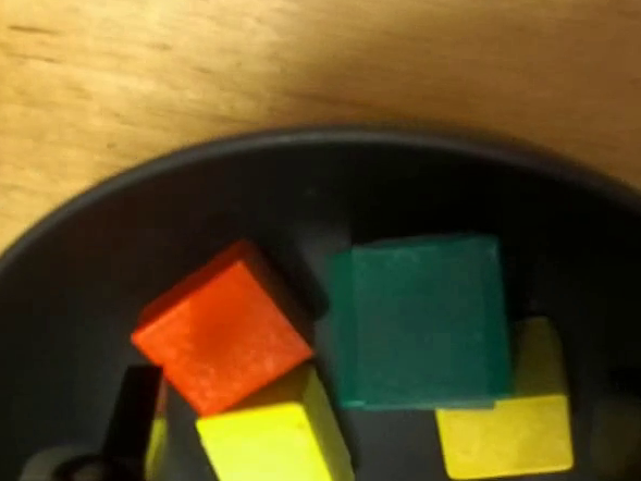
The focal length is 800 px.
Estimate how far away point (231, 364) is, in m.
0.174
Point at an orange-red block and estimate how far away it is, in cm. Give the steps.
Location: (220, 336)
Endpoints: (183, 281), (259, 390)
Apparent size = sqrt((259 - 183)^2 + (390 - 281)^2) = 133 px
Actual size ≈ 2.9 cm
Depth = focal length * actual size / apparent size = 800 * 2.9 / 133 = 17.4 cm
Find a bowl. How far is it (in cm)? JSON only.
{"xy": [254, 200], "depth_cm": 16.8}
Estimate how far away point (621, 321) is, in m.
0.159
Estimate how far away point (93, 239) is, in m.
0.158
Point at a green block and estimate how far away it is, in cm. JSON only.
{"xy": [421, 318], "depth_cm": 15.6}
